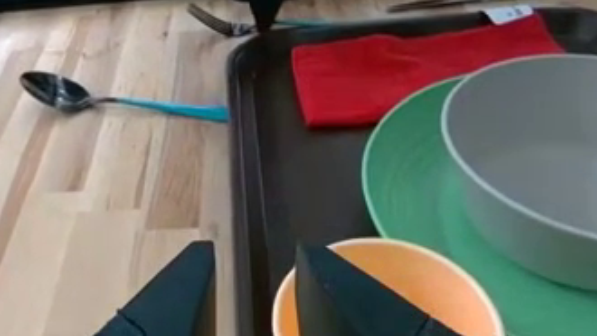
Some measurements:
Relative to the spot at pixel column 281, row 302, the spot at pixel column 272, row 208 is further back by 0.17 m.
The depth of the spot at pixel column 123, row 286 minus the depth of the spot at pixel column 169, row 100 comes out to -0.16 m.
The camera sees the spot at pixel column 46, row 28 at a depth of 0.64 m.
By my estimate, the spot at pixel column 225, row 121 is 0.49 m from the camera.
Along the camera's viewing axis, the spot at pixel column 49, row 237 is 0.39 m out.
